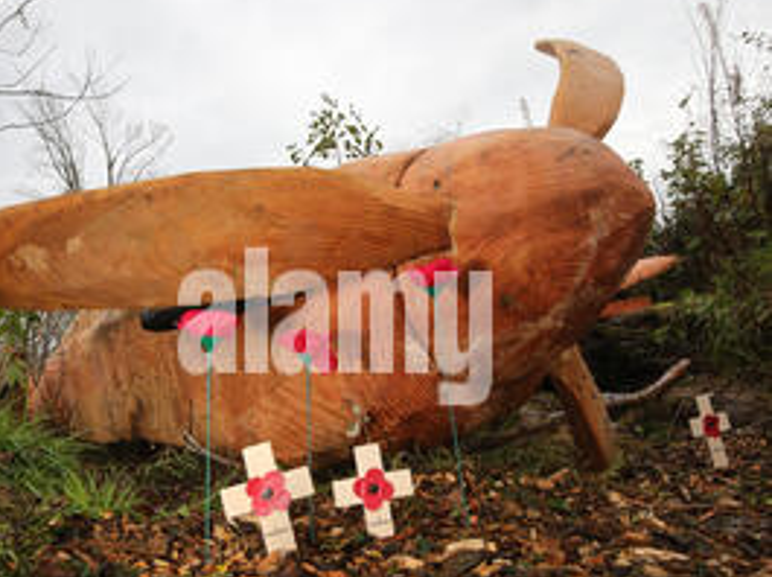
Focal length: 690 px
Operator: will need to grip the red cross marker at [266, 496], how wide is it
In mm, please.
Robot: 121 mm
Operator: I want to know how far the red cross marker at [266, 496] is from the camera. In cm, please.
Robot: 91.7 cm
